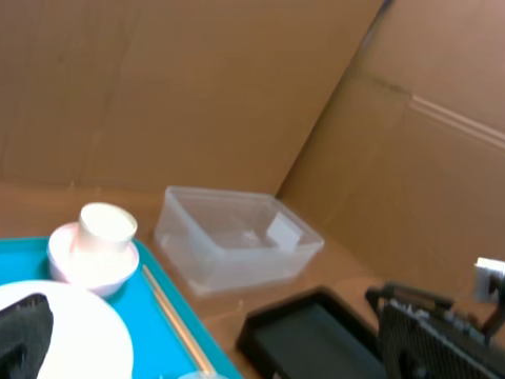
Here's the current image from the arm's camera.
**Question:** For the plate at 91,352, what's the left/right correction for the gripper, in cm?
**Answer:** left by 13.7 cm

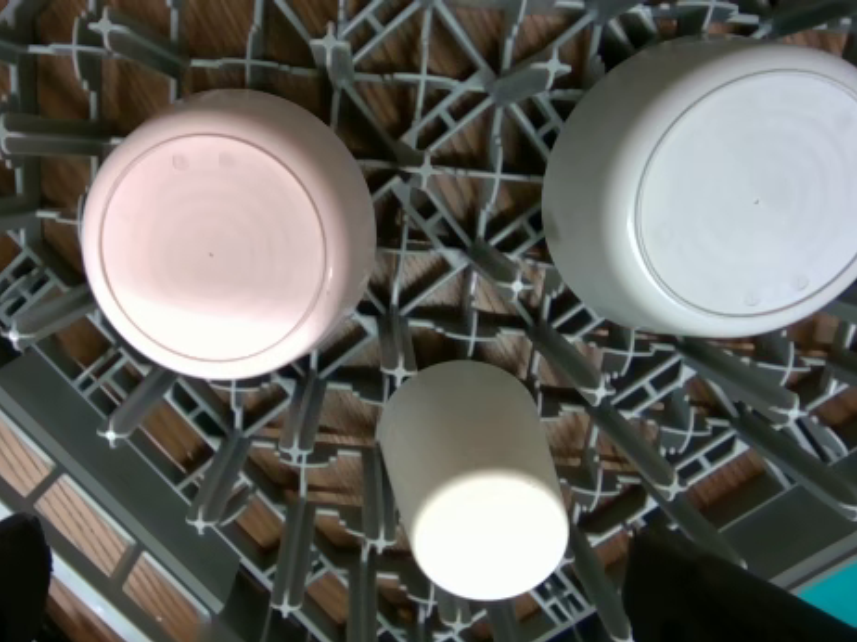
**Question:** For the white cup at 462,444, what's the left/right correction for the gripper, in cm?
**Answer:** right by 4.7 cm

